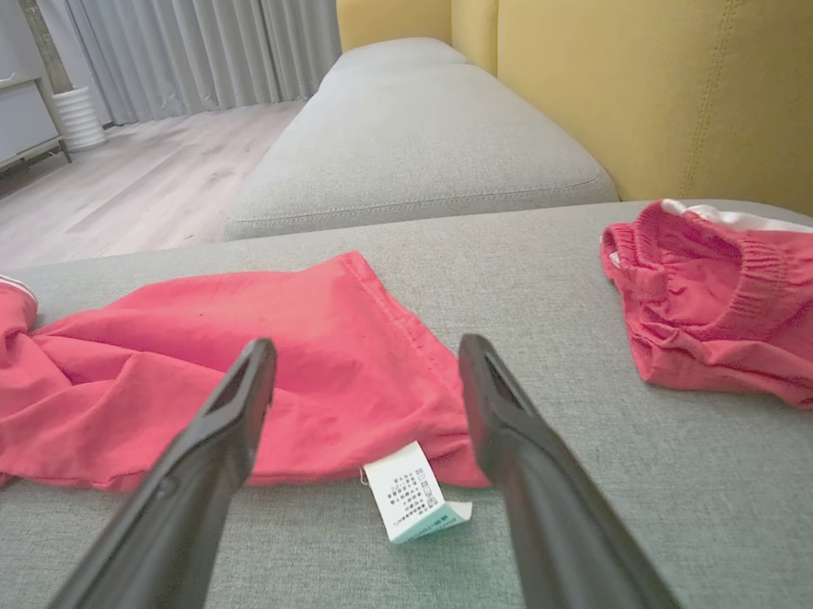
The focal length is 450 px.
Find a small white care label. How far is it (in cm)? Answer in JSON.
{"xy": [412, 489], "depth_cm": 17.7}
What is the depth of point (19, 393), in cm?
23.1
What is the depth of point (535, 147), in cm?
63.3
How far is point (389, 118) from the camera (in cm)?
83.6
